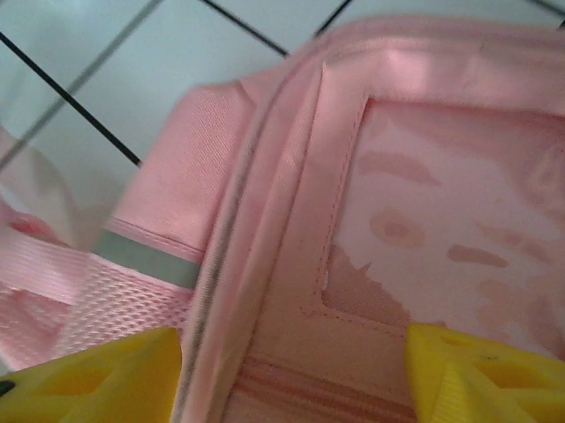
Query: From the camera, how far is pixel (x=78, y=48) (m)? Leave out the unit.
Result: 0.218
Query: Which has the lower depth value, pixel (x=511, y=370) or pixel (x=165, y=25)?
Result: pixel (x=511, y=370)
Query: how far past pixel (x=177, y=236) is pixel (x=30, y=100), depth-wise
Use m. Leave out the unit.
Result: 0.083
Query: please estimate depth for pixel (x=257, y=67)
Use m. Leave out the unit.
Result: 0.196
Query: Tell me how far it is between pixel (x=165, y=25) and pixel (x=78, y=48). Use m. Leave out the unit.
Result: 0.059
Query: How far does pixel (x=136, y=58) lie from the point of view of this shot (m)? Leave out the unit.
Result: 0.210
